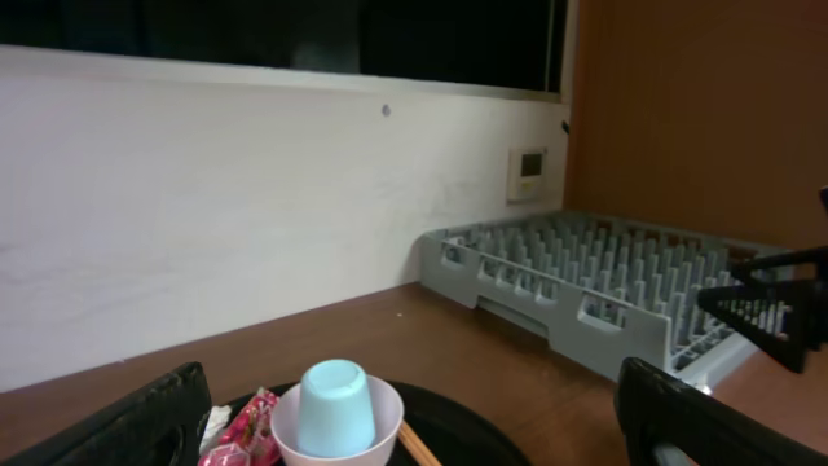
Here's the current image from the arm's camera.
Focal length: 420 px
Could you work out the full three-part move from my fingertips to the light-blue cup in centimetres? -> 6.4 left; 23.3 down; 17.2 forward
how much do i slide the jaws over and up or down so they're lined up on the bowl near [386, 401]
[centimetres] -> 2.8 left; 25.4 down
Report the distance the bowl near [386, 401] lies ahead of the fingertips along the gripper's heading. [centimetres] Just the number. -> 22.3
